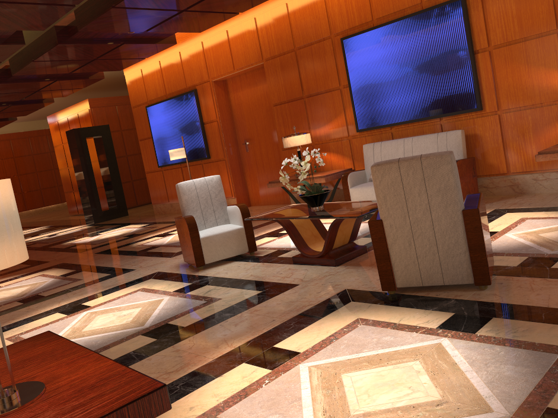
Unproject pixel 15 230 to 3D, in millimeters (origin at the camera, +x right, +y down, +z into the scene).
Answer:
(-862, 71, 1731)

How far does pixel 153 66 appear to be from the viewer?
11.6m

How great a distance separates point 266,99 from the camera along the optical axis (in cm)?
992

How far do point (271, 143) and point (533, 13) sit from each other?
5231 millimetres

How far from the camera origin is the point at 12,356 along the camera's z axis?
2.28m

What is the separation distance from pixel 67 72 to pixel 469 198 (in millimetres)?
8792

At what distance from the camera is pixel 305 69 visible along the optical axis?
8.60 m

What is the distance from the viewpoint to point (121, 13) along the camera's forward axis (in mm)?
6926

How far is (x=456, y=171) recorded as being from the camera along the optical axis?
3.33 m

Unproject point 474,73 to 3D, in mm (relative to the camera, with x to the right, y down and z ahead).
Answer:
(2478, -1724, 6592)

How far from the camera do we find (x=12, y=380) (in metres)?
1.80

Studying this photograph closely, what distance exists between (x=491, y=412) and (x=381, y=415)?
1.46 feet

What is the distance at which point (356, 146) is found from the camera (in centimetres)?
823

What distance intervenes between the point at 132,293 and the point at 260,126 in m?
5.57

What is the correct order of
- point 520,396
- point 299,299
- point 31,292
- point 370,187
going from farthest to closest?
point 370,187
point 31,292
point 299,299
point 520,396

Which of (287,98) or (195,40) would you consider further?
(195,40)

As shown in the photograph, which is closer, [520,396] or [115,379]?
[115,379]

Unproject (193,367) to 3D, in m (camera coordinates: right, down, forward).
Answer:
(-0.51, 0.94, 3.17)

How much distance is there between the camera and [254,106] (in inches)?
401

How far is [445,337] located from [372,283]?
124 centimetres

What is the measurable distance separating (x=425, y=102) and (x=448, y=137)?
2.20ft

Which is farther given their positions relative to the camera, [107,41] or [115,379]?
[107,41]

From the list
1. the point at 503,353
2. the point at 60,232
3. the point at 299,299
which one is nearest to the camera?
the point at 503,353
